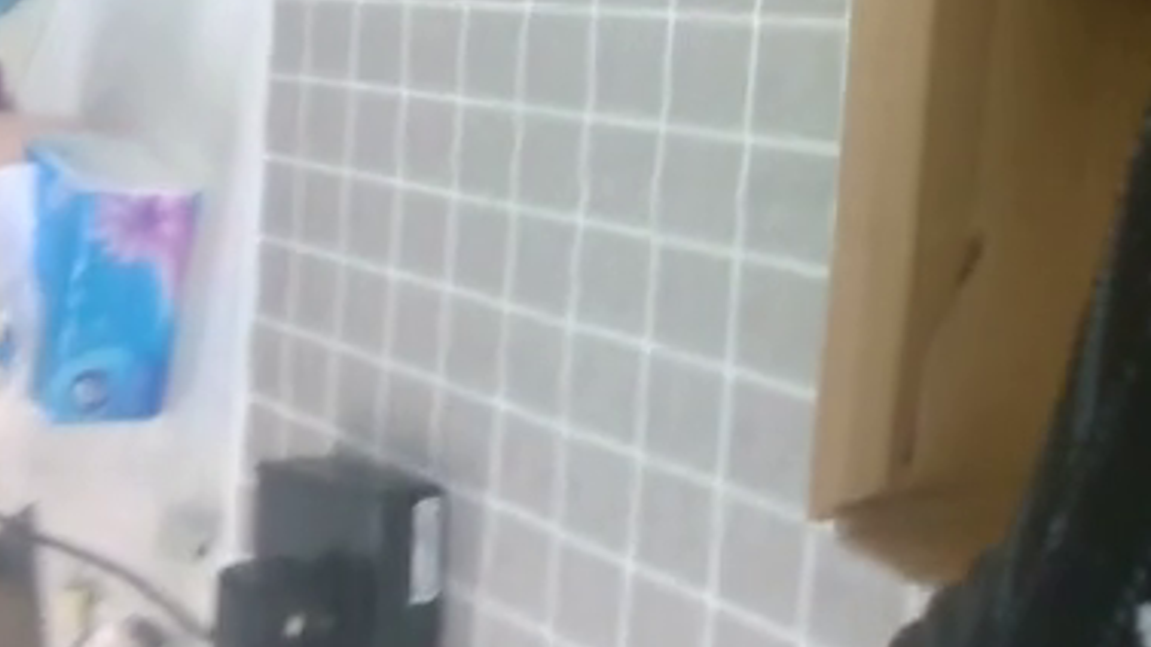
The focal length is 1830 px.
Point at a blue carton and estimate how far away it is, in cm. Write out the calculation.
Location: (117, 221)
Opposite edges: (116, 144), (116, 419)
Apparent size = 419 - 144 = 275 px
Physical size ≈ 15.1 cm
Distance = focal length * physical size / apparent size = 1830 * 15.1 / 275 = 100.5 cm
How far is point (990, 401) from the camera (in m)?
0.415
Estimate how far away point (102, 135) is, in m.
1.056
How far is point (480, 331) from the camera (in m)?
0.744
